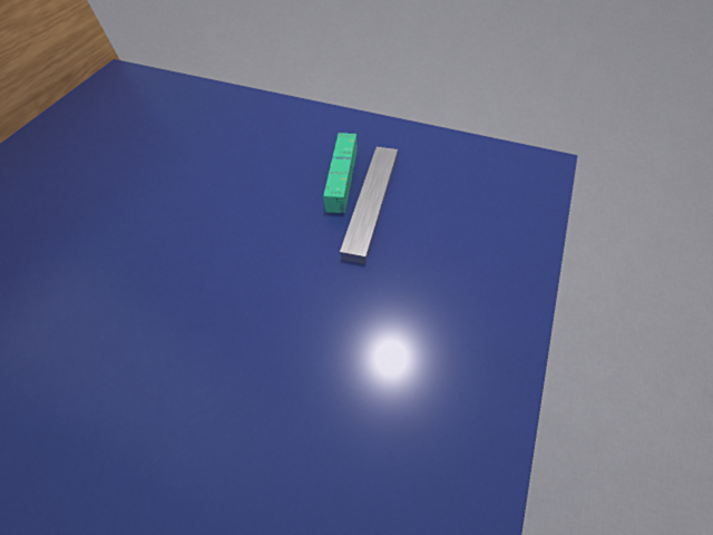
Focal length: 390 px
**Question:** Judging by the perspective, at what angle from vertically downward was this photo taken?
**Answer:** around 34°

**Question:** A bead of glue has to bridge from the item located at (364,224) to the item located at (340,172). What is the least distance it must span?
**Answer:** around 0.015 meters

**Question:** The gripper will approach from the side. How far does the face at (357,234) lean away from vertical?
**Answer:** around 90°

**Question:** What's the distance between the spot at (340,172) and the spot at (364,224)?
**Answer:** around 0.089 meters

